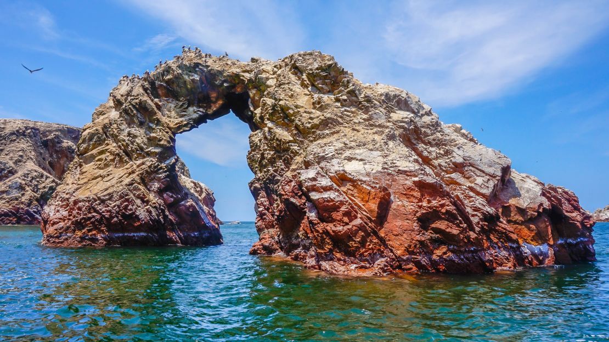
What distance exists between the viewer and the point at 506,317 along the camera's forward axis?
9758mm

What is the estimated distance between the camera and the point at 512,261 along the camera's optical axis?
1816cm

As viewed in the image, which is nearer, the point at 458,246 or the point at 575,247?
the point at 458,246

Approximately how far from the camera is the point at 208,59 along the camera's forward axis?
105 feet

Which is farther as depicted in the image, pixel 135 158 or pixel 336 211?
pixel 135 158

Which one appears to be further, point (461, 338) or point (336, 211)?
point (336, 211)

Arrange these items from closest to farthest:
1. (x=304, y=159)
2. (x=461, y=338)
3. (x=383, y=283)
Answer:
1. (x=461, y=338)
2. (x=383, y=283)
3. (x=304, y=159)

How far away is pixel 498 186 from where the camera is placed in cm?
2042

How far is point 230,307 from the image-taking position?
11016mm

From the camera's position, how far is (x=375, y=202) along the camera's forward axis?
17.0 meters

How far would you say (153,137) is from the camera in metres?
31.4

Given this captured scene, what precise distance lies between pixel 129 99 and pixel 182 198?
10316mm

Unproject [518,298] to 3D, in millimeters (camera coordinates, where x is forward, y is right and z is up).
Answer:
(11625, 7205, -4308)

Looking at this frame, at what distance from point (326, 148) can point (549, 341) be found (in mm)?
13995

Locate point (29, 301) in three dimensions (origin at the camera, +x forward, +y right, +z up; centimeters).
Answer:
(1066, -849, -402)

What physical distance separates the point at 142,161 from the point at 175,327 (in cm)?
2463

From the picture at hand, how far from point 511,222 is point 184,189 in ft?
90.8

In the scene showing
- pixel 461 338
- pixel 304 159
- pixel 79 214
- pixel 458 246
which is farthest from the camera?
pixel 79 214

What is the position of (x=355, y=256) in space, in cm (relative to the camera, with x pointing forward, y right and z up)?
(1669, 245, -412)

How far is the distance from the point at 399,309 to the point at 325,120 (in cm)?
1395

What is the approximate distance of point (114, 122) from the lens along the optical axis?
31875 millimetres

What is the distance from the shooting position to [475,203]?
18547 millimetres

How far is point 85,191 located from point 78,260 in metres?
11.7
